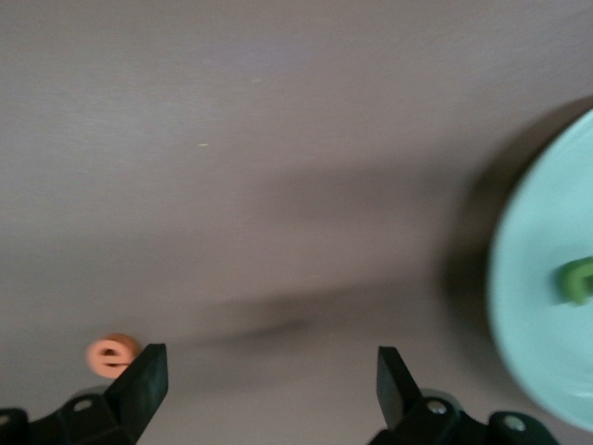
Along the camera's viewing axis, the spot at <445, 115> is 18.6 centimeters out.
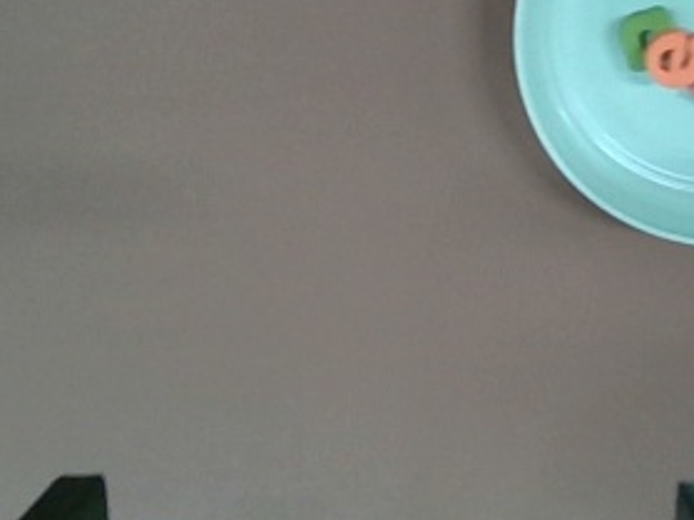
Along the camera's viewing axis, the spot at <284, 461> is 53.5 centimeters out.
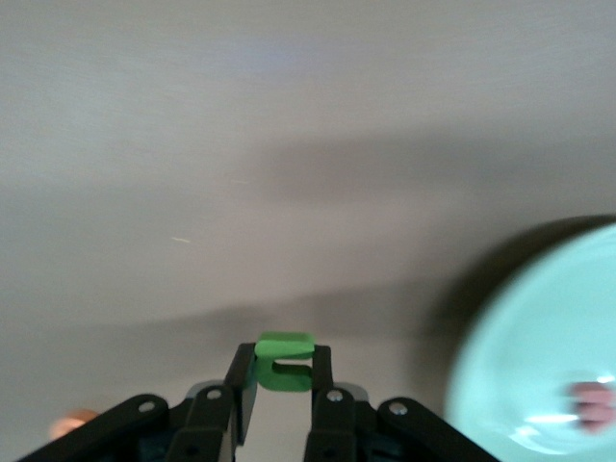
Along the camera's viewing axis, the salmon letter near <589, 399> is 21.9 centimeters out.
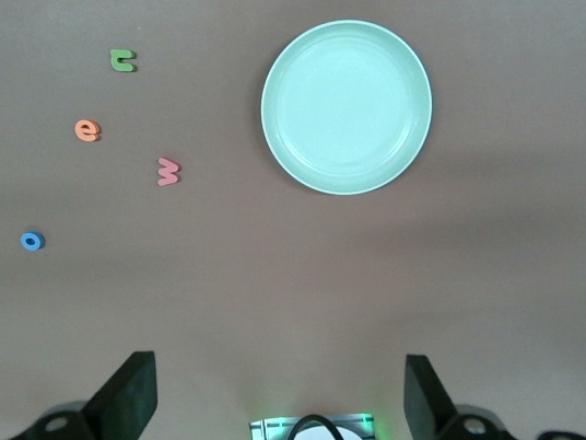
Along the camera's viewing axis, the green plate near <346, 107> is 50.0 centimeters out.
